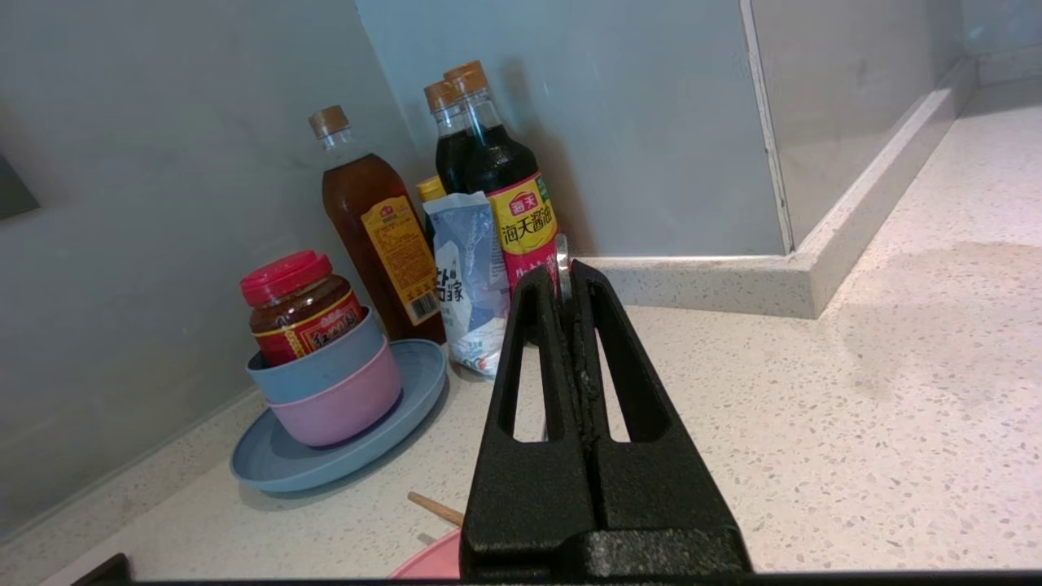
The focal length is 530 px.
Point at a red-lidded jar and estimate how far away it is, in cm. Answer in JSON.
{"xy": [302, 299], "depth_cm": 42.3}
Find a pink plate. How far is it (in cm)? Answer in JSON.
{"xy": [425, 562], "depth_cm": 29.9}
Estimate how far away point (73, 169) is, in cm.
44.8
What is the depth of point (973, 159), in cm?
54.3
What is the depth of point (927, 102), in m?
0.624
